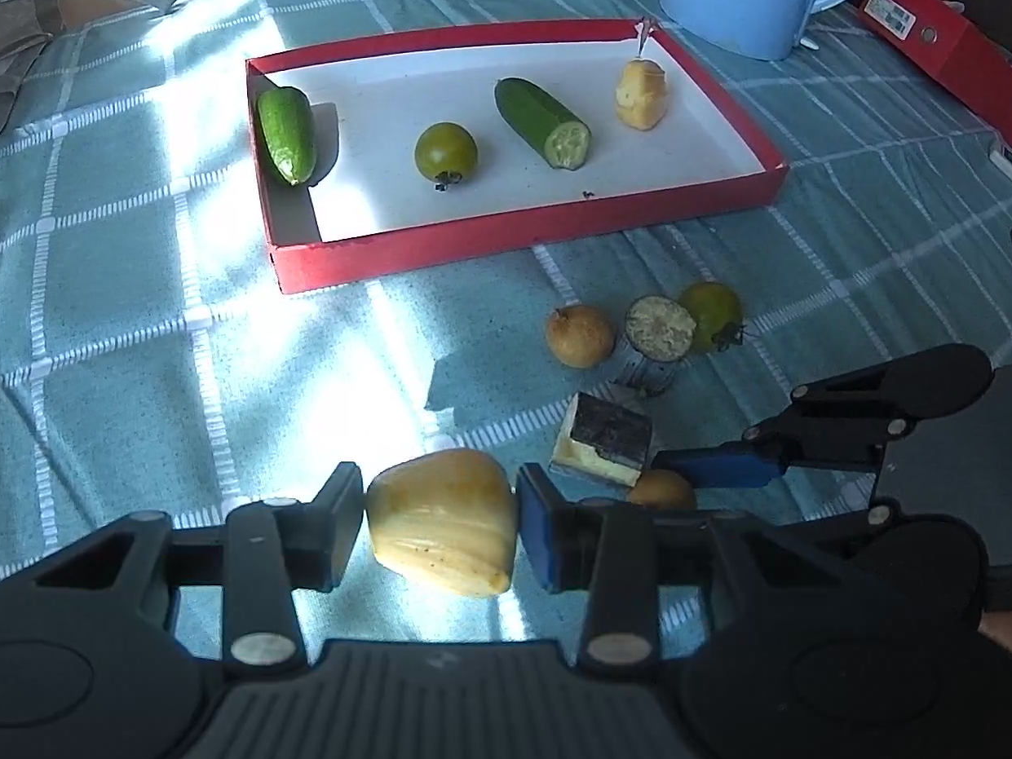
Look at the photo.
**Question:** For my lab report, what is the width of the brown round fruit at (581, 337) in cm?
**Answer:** Best guess: 3cm.

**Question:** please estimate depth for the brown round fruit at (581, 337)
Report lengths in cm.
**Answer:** Close to 26cm.

